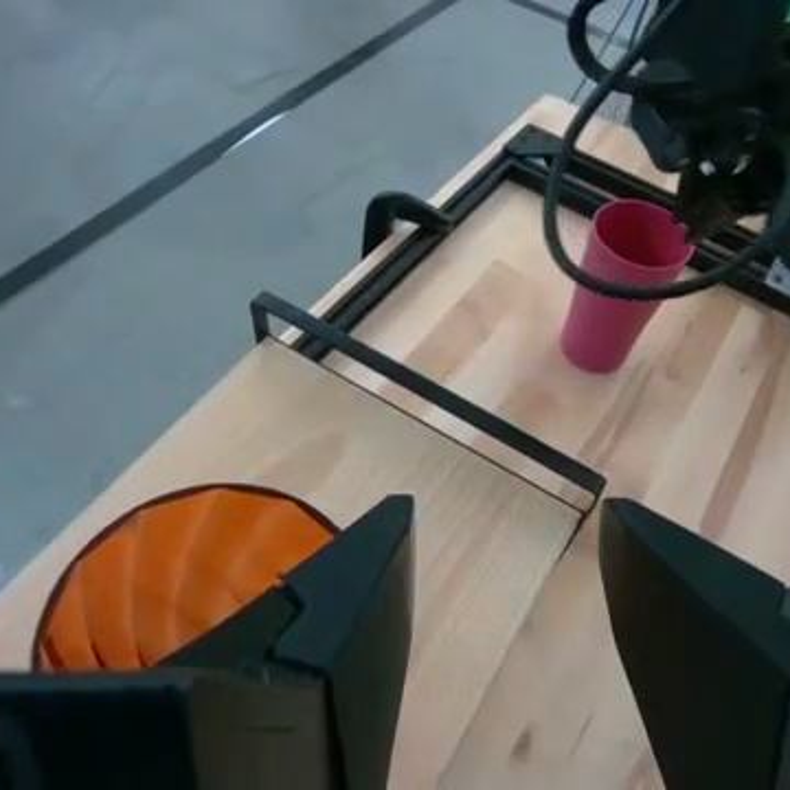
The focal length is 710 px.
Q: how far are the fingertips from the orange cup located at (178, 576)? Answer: 16.5 centimetres
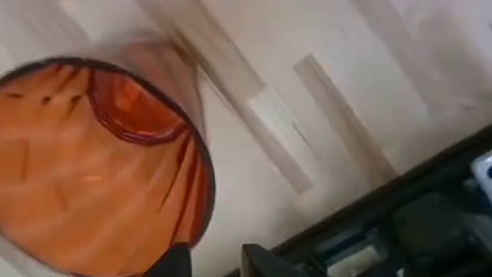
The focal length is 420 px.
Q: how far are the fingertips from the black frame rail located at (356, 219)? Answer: 16.3 centimetres
